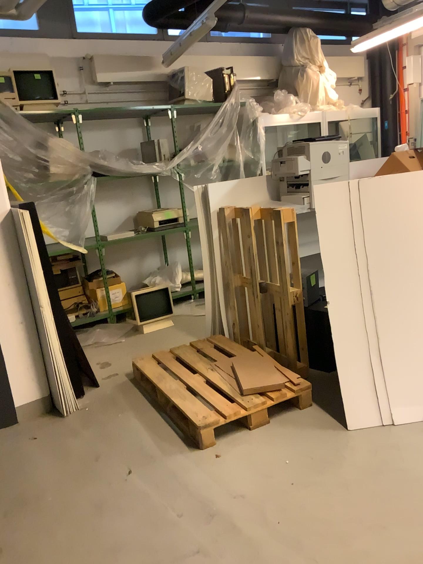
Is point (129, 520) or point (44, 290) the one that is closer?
point (129, 520)

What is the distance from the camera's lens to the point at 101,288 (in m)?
4.84

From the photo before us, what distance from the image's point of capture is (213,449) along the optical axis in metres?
2.58

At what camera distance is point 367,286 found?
2703 mm

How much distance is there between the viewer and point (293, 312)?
10.6 ft

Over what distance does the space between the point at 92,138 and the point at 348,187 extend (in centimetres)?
297

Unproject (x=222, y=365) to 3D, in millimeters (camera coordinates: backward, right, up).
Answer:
(-3316, 85, -637)

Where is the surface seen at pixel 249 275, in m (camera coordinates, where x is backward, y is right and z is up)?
(-3.61, 0.30, 0.00)

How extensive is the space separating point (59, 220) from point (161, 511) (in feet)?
10.2

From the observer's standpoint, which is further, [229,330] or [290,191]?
[229,330]

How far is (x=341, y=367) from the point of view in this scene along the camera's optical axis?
267 centimetres

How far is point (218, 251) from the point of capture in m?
3.84

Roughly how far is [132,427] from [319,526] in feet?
4.42

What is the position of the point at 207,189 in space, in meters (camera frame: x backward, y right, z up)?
(-3.77, -0.03, 0.70)

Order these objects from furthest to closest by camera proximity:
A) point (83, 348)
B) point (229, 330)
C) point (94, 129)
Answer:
point (94, 129), point (83, 348), point (229, 330)

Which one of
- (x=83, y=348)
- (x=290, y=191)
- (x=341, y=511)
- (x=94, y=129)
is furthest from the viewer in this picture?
(x=94, y=129)

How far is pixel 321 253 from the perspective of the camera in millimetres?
2678

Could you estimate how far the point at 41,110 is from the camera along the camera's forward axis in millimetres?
4434

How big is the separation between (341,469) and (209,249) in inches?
81.6

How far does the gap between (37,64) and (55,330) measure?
9.22 feet

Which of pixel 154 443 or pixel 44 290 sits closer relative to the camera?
pixel 154 443

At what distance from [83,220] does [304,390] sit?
9.44ft

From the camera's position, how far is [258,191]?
3863 mm
